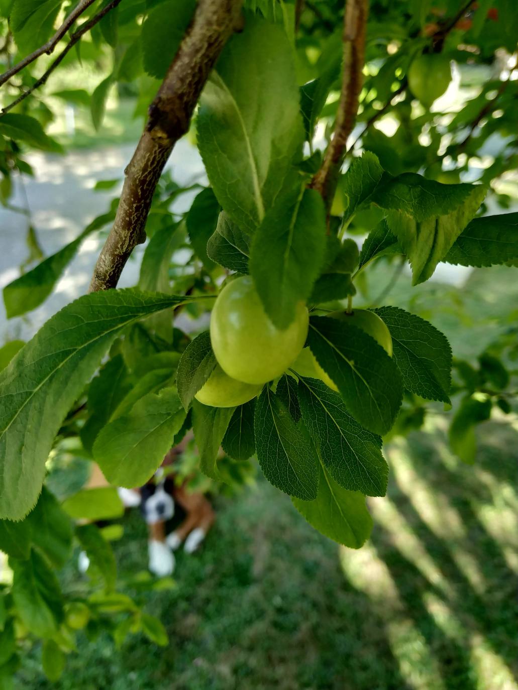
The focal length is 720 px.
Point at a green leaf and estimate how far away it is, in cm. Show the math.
Location: (250, 123)
Edge pixels: (242, 229), (259, 20)
Span in the image = sqrt((259 - 242)**2 + (229 - 20)**2) = 210 px
Actual span ~ 6.8 cm
Depth = focal length * actual span / span in the image = 720 * 6.8 / 210 = 23.3 cm
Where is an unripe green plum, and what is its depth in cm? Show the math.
Location: (253, 335)
Edge pixels: (219, 295), (284, 370)
Span in the image = sqrt((284 - 219)**2 + (370 - 295)**2) = 99 px
Actual span ~ 3.3 cm
Depth = focal length * actual span / span in the image = 720 * 3.3 / 99 = 24.0 cm
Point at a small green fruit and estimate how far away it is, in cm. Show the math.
Location: (226, 390)
Edge pixels: (198, 390), (260, 390)
Span in the image = 260 - 198 = 62 px
Actual span ~ 2.3 cm
Depth = focal length * actual span / span in the image = 720 * 2.3 / 62 = 26.7 cm
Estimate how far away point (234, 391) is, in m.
0.27
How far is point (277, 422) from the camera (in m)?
0.28
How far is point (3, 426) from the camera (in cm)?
25.7
